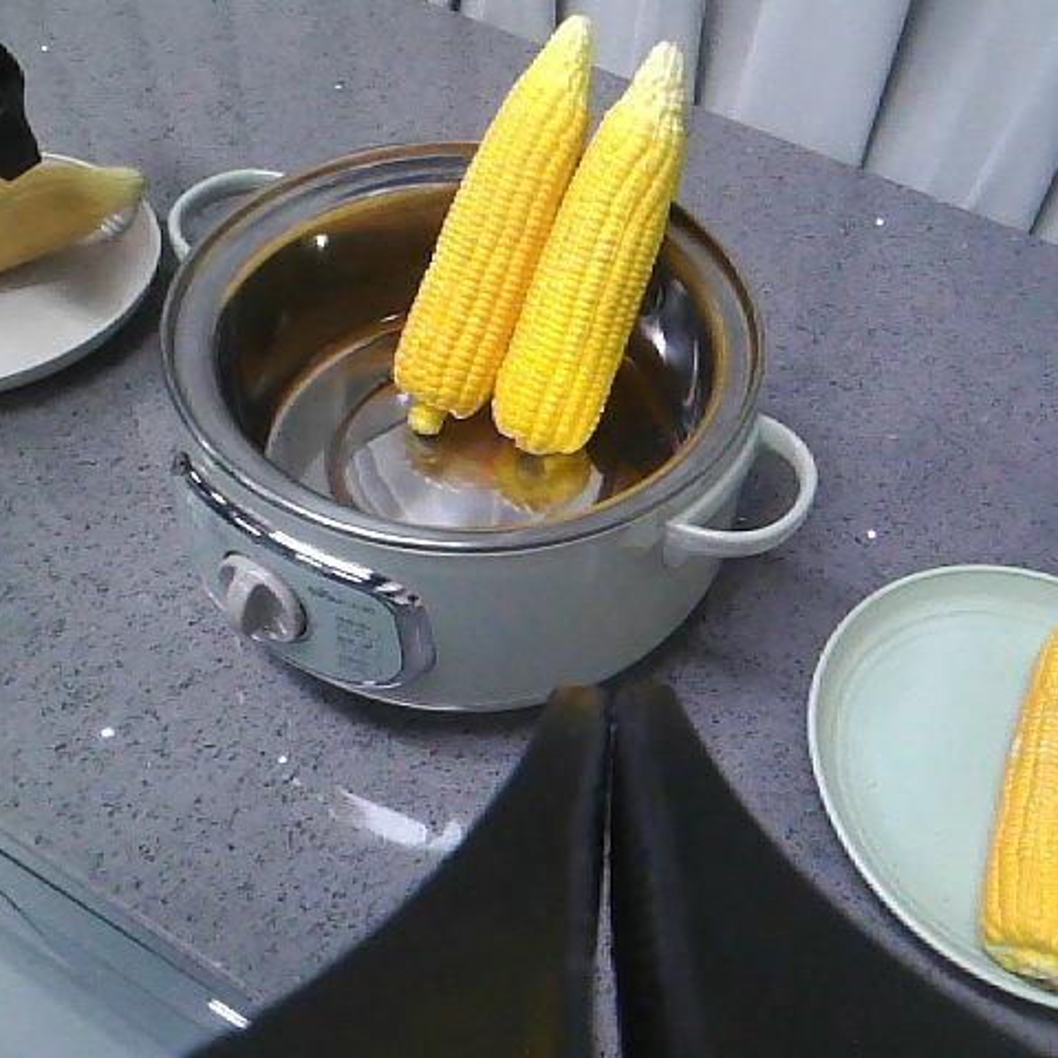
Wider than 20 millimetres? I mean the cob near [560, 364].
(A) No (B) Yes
B
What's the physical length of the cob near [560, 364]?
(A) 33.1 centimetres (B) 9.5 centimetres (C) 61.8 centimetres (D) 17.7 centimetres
D
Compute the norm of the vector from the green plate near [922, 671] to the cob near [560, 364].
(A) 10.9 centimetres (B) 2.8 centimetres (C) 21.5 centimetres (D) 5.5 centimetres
C
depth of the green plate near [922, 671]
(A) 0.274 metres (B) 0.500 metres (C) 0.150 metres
B
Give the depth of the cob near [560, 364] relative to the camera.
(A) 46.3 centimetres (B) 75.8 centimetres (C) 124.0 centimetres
A
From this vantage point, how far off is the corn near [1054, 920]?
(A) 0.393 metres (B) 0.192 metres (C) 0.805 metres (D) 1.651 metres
A
